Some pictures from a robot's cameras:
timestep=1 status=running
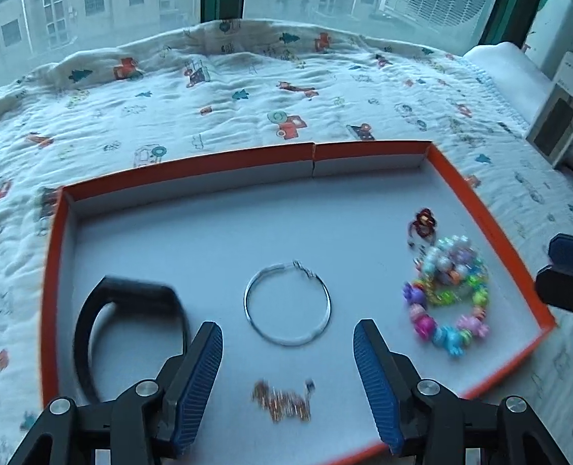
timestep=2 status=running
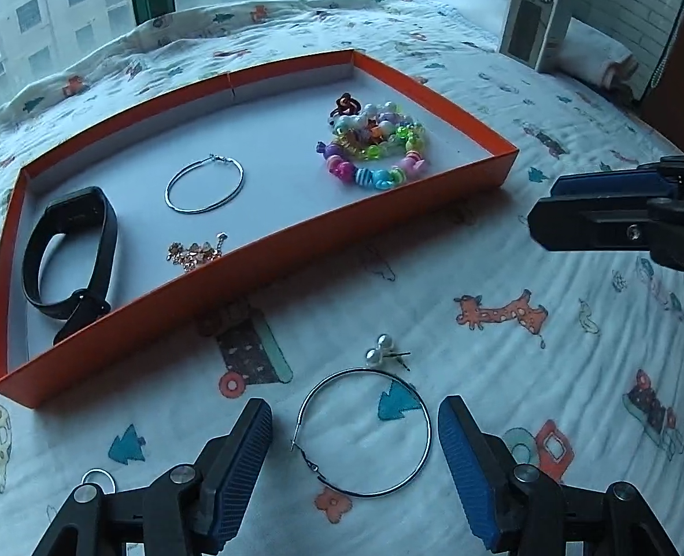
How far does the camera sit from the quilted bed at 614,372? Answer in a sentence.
The quilted bed at 614,372 has a depth from the camera of 13.3 cm.
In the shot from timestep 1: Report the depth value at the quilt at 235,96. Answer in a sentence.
The distance from the camera to the quilt at 235,96 is 30.0 cm.
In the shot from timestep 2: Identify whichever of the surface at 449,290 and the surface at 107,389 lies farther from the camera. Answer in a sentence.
Seen from the camera, of the surface at 449,290 and the surface at 107,389 the further one is the surface at 449,290.
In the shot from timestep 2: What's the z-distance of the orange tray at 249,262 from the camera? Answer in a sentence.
The z-distance from the camera to the orange tray at 249,262 is 13.6 cm.
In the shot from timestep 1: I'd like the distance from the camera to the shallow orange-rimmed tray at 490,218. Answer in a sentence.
Measured from the camera, the shallow orange-rimmed tray at 490,218 is 20.3 cm away.
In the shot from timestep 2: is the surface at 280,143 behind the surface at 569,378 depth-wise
yes
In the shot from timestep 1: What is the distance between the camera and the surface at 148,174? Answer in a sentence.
Relative to the camera, the surface at 148,174 sits at a depth of 19.2 cm.
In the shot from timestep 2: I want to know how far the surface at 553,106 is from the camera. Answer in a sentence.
The camera sees the surface at 553,106 at a depth of 31.3 cm.
